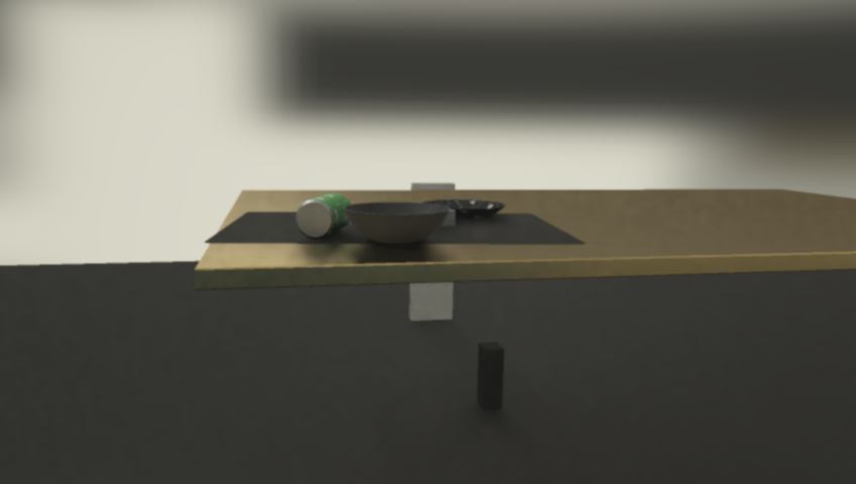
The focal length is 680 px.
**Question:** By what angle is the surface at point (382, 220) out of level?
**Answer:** around 64°

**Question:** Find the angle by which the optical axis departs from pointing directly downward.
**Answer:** around 80°

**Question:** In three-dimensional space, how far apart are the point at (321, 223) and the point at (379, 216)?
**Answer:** around 12.2 centimetres

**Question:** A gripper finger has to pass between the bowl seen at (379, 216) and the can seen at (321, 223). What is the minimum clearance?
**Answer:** around 1.4 centimetres

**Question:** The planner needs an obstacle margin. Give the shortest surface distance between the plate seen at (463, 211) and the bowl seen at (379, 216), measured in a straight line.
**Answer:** around 19.6 centimetres

